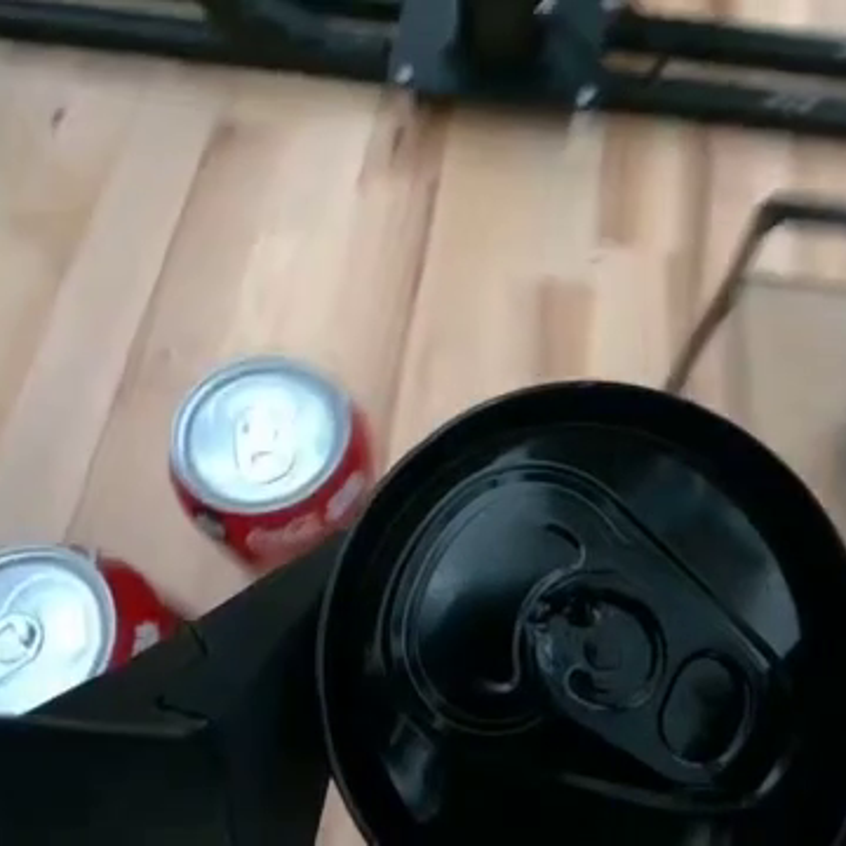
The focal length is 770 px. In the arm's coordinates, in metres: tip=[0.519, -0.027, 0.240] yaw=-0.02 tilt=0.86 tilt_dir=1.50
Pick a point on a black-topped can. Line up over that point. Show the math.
Black-topped can: pixel (600, 616)
Spot straight below the gripper: (570, 555)
Error right in the picture ≈ -0.002 m
Error up in the picture ≈ -0.015 m
Picture right, in the arm's axes = (cos(yaw), sin(yaw)) = (cos(-0.02), sin(-0.02)) = (1.000, -0.020)
Picture up, in the arm's axes = (-sin(yaw), cos(yaw)) = (0.020, 1.000)
Move = error right · picture right + error up · picture up = -0.002 · (1.000, -0.020) + (-0.015) · (0.020, 1.000) = (-0.002, -0.015) m
Goal = tip + move = (0.519, -0.027) + (-0.002, -0.015) = (0.517, -0.042) m
Distance to move = √((-0.002)² + (-0.015)²) = 0.015 m
Already lined up (within 0.02 m)? 0.015 < 0.02, so yes
